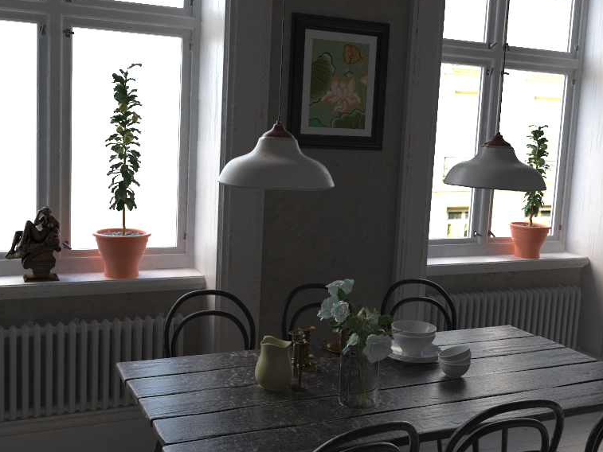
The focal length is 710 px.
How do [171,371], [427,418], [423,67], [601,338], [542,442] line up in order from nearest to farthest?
[542,442]
[427,418]
[171,371]
[423,67]
[601,338]

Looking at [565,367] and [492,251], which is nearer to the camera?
[565,367]

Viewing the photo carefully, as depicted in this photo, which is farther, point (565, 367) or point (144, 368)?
point (565, 367)

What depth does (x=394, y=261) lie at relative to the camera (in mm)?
3636

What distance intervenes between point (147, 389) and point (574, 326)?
3009 millimetres

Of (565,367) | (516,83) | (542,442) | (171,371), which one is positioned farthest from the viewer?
(516,83)

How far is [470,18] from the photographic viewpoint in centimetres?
835

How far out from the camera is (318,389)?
8.19 ft

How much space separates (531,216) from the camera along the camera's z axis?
14.3 ft

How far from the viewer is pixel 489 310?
162 inches

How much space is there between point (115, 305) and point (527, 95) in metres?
7.02

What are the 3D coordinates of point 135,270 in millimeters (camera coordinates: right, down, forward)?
(-776, 209, 3290)

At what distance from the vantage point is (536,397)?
253 centimetres

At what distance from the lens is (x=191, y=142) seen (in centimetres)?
348

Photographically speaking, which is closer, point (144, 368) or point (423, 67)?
point (144, 368)

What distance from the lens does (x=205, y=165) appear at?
11.0ft

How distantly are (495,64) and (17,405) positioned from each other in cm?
317

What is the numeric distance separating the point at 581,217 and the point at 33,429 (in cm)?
341

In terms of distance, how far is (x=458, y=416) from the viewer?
2323 millimetres

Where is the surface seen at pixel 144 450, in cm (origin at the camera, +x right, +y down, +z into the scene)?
(-76, 109, 343)

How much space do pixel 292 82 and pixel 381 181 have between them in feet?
2.28

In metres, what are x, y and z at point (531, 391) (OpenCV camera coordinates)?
(0.84, 0.60, 2.58)

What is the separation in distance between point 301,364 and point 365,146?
1350 mm
